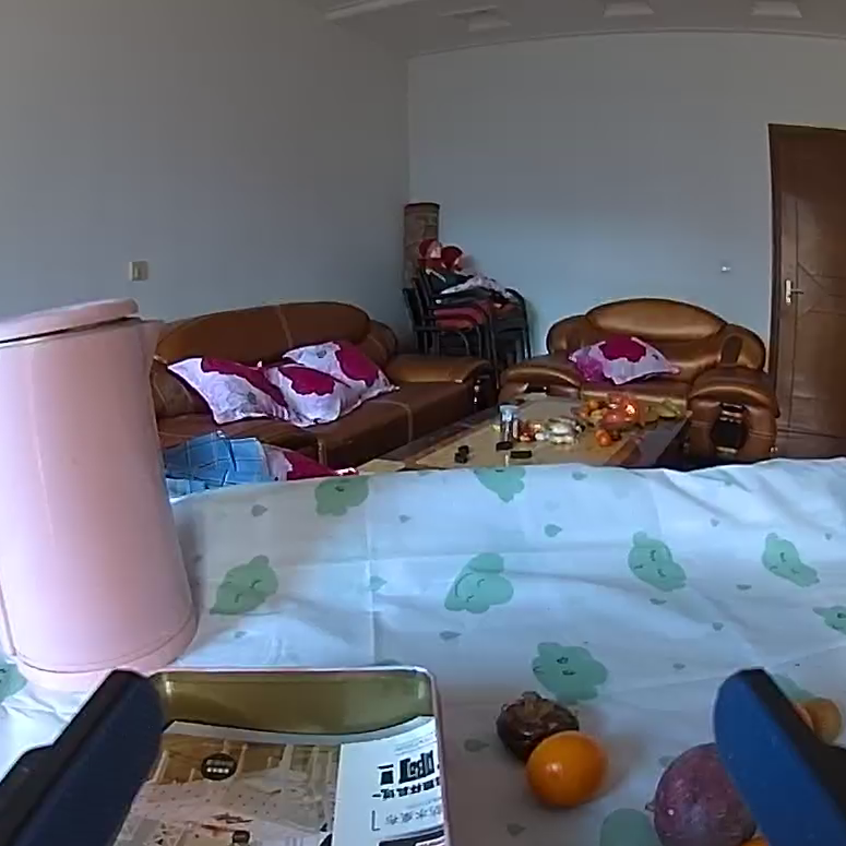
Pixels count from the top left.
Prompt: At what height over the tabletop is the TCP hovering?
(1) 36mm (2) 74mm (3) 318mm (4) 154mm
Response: (4)

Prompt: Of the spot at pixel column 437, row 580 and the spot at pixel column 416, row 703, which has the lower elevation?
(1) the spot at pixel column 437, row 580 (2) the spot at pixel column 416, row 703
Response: (1)

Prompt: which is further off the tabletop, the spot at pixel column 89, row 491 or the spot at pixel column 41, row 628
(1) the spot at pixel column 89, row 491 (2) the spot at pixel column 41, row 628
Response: (1)

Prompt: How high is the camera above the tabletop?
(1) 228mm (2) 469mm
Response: (1)

